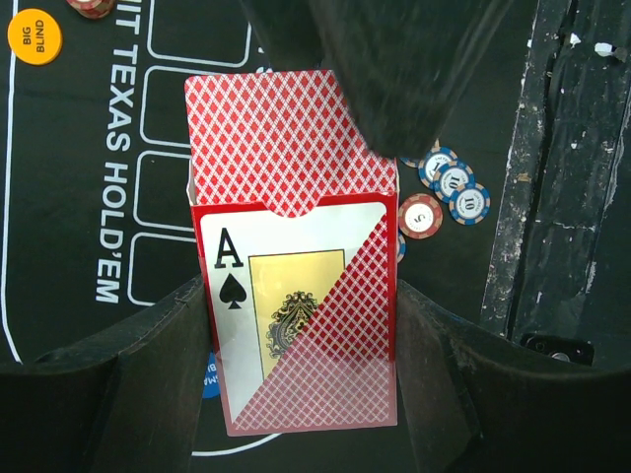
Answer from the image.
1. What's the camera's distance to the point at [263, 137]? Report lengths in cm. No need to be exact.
12 centimeters
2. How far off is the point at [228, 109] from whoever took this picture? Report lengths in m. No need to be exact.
0.12 meters
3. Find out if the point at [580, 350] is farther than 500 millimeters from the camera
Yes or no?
No
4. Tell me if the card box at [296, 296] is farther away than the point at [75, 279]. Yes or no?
No
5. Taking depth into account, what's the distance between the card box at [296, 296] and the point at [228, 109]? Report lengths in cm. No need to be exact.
6 centimeters
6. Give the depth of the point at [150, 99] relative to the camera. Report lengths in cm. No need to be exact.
36 centimeters
